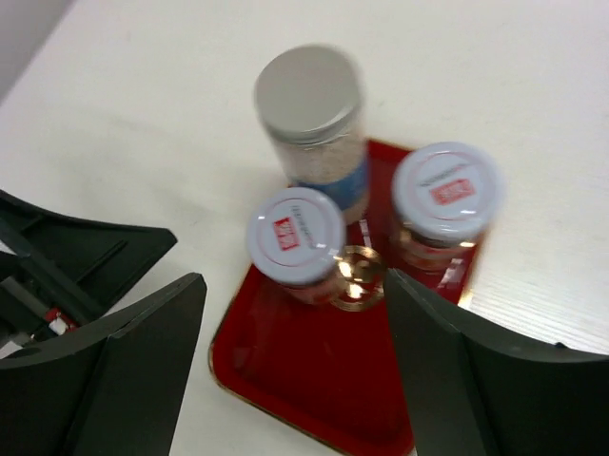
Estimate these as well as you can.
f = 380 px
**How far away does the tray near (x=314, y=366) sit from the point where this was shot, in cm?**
around 29.1 cm

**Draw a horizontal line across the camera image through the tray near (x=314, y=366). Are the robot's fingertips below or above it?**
above

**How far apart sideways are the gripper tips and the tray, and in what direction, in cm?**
1.2 cm to the right

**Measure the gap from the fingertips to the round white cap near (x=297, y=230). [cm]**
around 8.1 cm

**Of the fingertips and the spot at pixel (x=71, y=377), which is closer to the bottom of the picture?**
the spot at pixel (x=71, y=377)

